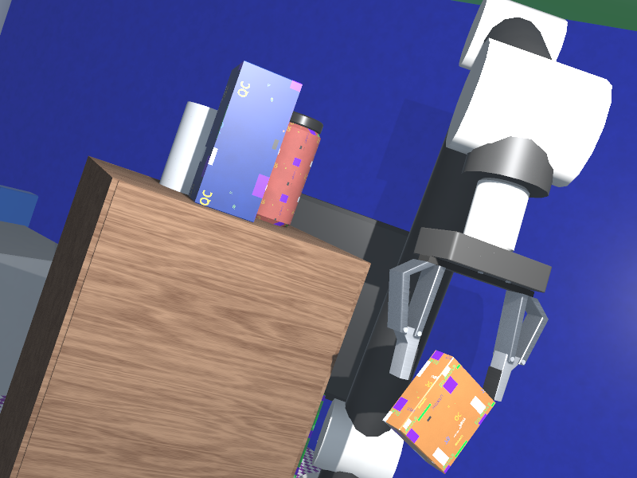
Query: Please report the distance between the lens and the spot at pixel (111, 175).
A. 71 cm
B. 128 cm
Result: A
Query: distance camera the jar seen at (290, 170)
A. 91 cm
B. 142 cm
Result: A
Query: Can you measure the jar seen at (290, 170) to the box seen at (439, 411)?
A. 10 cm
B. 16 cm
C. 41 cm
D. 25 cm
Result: C
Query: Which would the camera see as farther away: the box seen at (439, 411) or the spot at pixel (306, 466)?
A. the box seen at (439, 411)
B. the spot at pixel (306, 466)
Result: B
